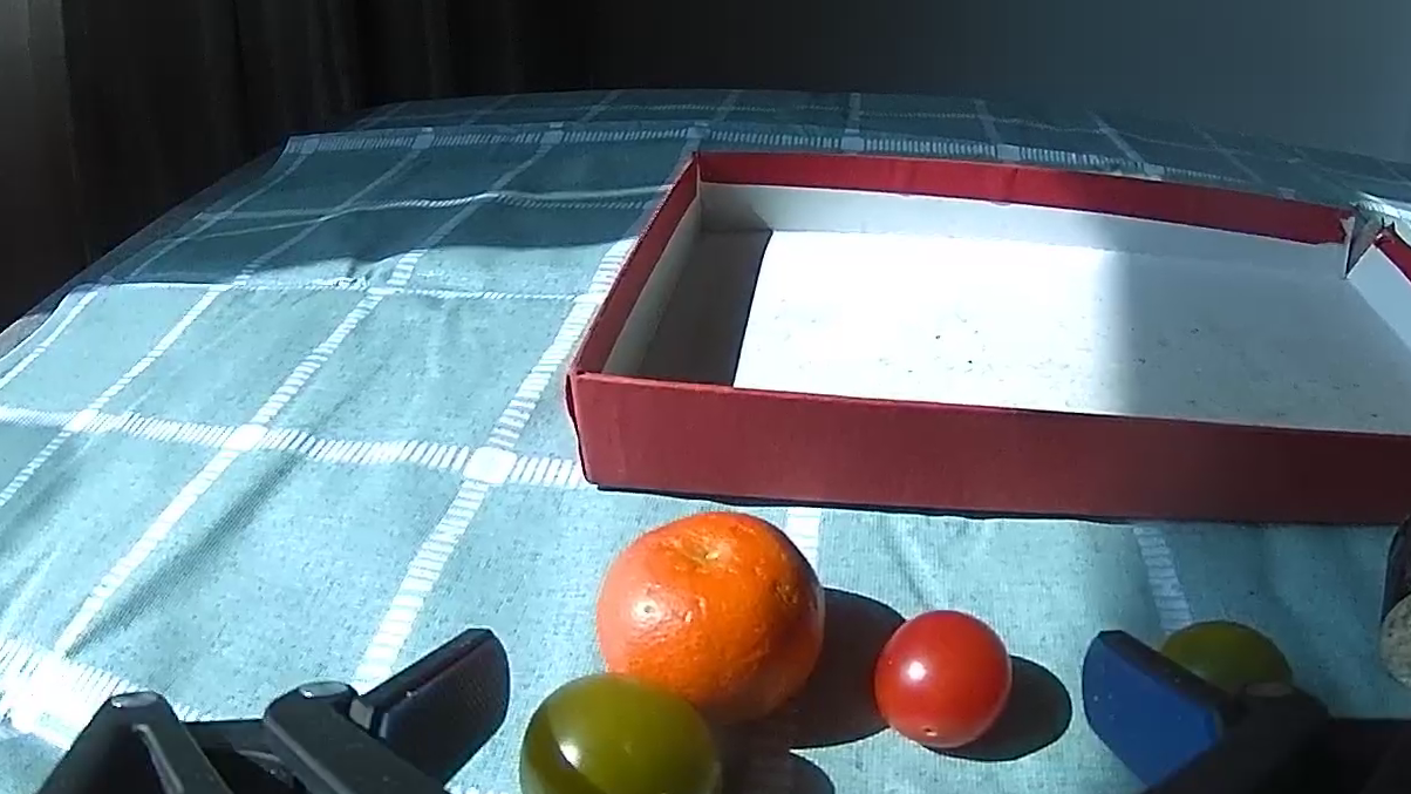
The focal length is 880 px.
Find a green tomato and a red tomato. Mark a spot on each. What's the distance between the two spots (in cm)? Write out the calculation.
Green tomato: pixel (622, 774), depth ≈ 12.5 cm
Red tomato: pixel (941, 673), depth ≈ 15.4 cm
Offset across the image ≈ 5.4 cm
Depth offset = 15.4 - 12.5 = 2.9 cm
Total distance = √(offset across the image² + depth offset²) = √(5.4² + 2.9²) = 6.1 cm
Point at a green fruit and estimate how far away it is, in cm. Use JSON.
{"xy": [1234, 657], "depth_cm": 14.3}
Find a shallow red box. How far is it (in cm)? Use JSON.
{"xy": [928, 334], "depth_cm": 29.7}
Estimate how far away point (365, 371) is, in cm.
27.3
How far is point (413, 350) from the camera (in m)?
0.287
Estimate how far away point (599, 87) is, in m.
1.290
